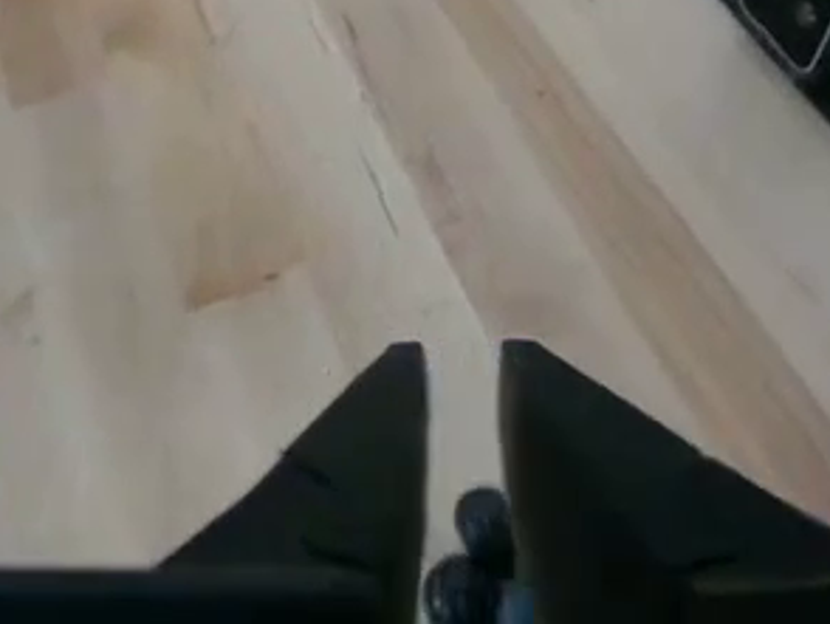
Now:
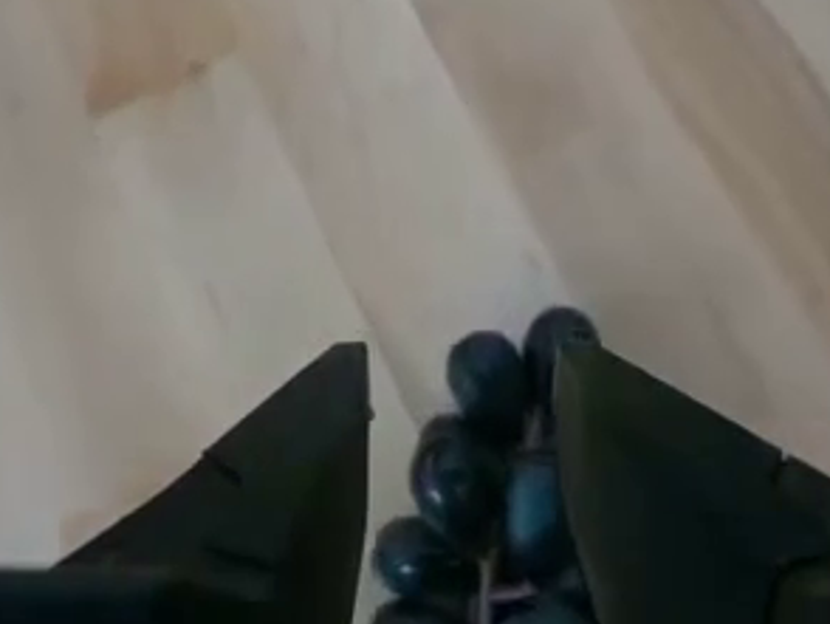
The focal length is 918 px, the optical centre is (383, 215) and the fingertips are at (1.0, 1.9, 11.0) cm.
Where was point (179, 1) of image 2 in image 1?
[261, 227]
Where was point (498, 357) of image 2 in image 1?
[495, 506]
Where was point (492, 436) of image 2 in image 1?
[488, 569]
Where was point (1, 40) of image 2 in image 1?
[123, 250]
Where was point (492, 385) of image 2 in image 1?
[489, 527]
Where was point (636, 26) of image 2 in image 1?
[611, 266]
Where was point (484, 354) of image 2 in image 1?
[484, 506]
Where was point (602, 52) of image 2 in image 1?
[584, 284]
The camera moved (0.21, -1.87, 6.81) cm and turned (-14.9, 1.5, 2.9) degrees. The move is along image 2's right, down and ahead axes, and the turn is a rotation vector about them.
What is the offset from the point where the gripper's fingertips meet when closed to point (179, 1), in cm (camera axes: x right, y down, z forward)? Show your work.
Match in image 1: (261, 227)
Lens distortion: small
Corrected for the turn = (261, 227) rotated by (14.9, -1.5, -2.9) degrees = (227, -10)
Disparity in x = 227 - 179 = 48 px
Pixels from centre = 227 - 383 = -156 px
Depth = (focal length * move right - pixels from centre * move ahead) / disparity = (918 * 0.21 - (-156) * 6.81) / 48 = (192.78 - (-1062.36)) / 48 = 1255.14 / 48 = 26.1 cm
Right of the camera = (x - centre x) * depth / focal length = (179 - 383) * 26.1 / 918 = -5.8 cm
Down from the camera = (y - centre y) * depth / focal length = (1 - 215) * 26.1 / 918 = -6.1 cm
From the fingertips = (right, down, depth) - fingertips = (-5.8, -6.1, 26.1) - (1.0, 1.9, 11.0) = (-6.8, -8.0, 15.1) cm
Would the fingertips close on that exact spot? no
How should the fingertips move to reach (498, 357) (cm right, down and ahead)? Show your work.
Match in image 1: (495, 506)
Lens distortion: small
Corrected for the turn = (495, 506) rotated by (14.9, -1.5, -2.9) degrees = (474, 253)
Disparity in y = 253 - 357 = -104 px
Pixels from centre = 253 - 215 = 38 px
Depth = (focal length * move down - pixels from centre * move ahead) / disparity = (918 * (-1.87) - 38 * 6.81) / (-104) = (-1716.66 - 258.78) / (-104) = -1975.44 / (-104) = 19.0 cm
Right of the camera = (x - centre x) * depth / focal length = (498 - 383) * 19.0 / 918 = 2.4 cm
Down from the camera = (y - centre y) * depth / focal length = (357 - 215) * 19.0 / 918 = 2.9 cm
From the fingertips = (right, down, depth) - fingertips = (2.4, 2.9, 19.0) - (1.0, 1.9, 11.0) = (1.4, 1.0, 8.0) cm
Would the fingertips close on that exact spot? no
